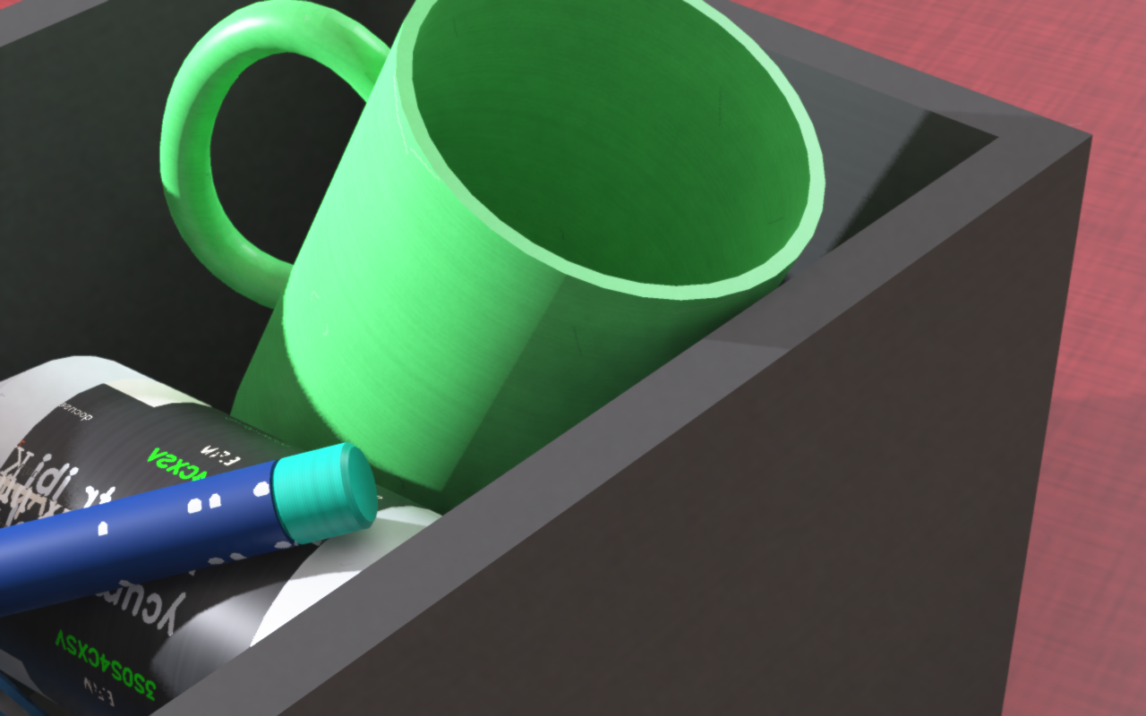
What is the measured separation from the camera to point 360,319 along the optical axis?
0.468 metres

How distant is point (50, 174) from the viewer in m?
0.548

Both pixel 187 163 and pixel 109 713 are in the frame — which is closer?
pixel 109 713

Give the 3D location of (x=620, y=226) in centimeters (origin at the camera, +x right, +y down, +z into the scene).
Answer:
(1.0, -2.7, 53.0)

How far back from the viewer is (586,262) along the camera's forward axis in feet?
1.773

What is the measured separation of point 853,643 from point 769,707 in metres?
0.029

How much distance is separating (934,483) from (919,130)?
0.233 ft

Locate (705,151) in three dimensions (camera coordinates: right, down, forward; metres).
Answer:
(0.026, -0.041, 0.504)

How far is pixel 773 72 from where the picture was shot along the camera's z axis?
48.5 cm

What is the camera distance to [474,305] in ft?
1.465

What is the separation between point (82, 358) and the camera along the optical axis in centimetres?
49.3

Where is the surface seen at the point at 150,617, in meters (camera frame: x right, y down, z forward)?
(-0.073, 0.045, 0.440)

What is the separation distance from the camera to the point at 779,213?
0.482 metres

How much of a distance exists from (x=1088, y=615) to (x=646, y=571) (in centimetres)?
25.3

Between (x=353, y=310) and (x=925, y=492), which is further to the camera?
(x=925, y=492)

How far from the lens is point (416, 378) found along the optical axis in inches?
18.29

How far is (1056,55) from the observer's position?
0.909 m

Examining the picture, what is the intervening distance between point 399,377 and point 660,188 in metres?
0.080

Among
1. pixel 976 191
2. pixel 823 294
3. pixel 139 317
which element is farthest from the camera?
pixel 139 317

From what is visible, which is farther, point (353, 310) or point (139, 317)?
point (139, 317)

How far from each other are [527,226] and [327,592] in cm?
13.7

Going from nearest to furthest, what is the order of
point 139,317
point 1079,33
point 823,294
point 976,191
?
point 823,294 < point 976,191 < point 139,317 < point 1079,33

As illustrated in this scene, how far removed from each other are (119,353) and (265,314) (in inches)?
1.88
